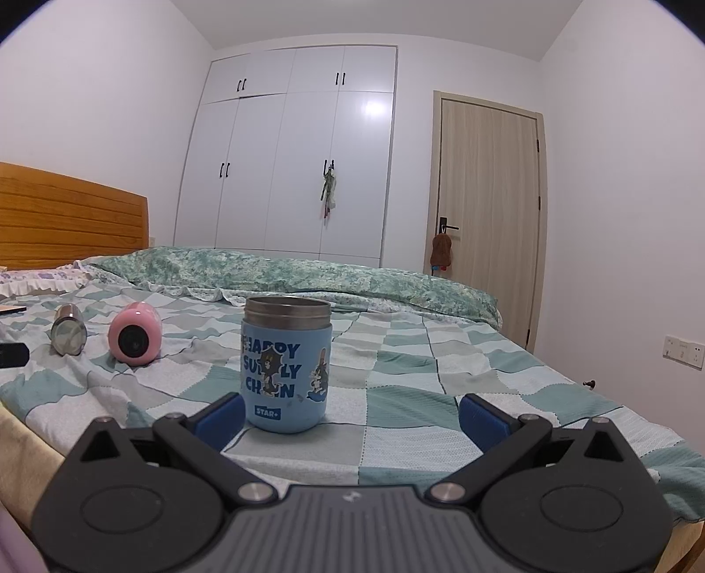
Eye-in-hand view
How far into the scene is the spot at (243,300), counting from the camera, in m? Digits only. 1.053
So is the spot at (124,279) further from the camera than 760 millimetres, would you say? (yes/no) Yes
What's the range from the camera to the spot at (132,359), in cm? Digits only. 36.4
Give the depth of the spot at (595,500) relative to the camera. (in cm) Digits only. 4.4
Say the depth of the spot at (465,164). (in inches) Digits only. 83.1
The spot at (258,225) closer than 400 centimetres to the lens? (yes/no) Yes
